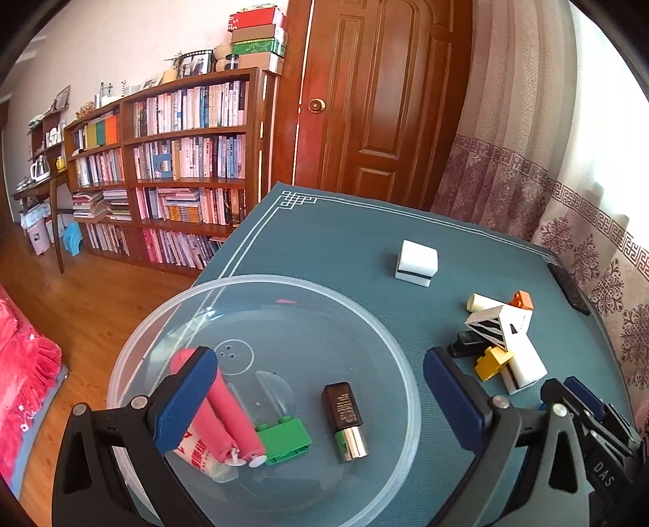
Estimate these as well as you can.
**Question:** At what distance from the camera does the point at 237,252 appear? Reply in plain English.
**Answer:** 32 cm from the camera.

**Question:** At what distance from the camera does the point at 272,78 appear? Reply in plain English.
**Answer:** 82 cm from the camera.

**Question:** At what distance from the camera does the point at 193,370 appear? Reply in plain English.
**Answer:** 9 cm from the camera.

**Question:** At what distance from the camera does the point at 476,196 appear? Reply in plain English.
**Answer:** 64 cm from the camera.

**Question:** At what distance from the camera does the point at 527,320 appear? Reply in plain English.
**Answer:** 24 cm from the camera.

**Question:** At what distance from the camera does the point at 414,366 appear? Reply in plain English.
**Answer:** 21 cm from the camera.

